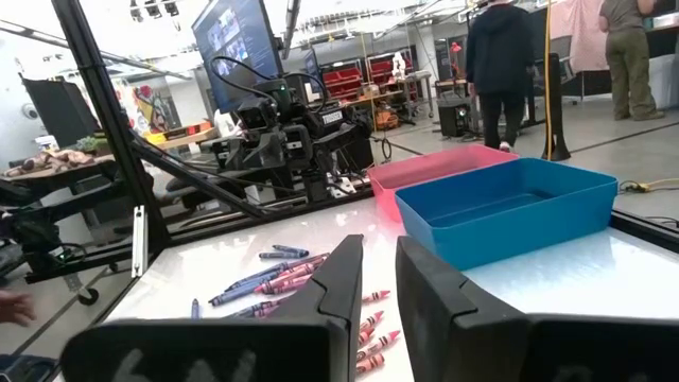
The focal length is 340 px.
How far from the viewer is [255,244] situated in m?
0.660

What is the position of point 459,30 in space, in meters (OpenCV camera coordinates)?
(1.629, -2.274, 4.785)

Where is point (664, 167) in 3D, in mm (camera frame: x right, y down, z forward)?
(2135, -171, 2265)

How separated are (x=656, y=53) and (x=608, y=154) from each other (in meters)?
1.529

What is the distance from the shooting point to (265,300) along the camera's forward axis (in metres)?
0.485

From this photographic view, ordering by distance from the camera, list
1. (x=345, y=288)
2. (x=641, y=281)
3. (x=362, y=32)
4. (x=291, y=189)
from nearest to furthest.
(x=345, y=288) → (x=641, y=281) → (x=291, y=189) → (x=362, y=32)

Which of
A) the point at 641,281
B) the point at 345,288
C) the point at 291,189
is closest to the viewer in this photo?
the point at 345,288

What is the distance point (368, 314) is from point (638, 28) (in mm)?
3959

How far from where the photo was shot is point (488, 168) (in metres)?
0.603

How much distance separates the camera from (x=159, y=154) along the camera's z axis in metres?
0.715

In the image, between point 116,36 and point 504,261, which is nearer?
point 504,261

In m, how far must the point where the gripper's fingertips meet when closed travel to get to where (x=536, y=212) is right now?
0.395

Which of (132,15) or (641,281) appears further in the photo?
(132,15)

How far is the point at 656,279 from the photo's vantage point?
353mm

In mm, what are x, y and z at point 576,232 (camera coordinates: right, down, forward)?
(307, 53, 450)

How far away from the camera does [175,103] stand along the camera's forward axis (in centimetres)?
410.5

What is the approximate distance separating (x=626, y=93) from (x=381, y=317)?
4.103m

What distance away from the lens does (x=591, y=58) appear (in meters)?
3.634

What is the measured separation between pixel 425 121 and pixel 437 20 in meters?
1.363

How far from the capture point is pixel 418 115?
489.0 centimetres

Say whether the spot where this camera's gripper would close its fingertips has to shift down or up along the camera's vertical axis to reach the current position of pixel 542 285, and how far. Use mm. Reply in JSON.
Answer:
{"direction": "down", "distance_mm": 85}

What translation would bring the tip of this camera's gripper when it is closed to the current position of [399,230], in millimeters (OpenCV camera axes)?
(86, 47, 489)

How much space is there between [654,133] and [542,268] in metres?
3.484

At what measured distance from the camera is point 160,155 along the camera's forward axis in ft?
2.342

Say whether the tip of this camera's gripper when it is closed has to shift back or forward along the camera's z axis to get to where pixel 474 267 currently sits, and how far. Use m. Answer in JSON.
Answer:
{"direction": "forward", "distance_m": 0.331}

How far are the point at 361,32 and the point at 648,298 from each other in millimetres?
4758

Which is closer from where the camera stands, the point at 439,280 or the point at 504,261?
the point at 439,280
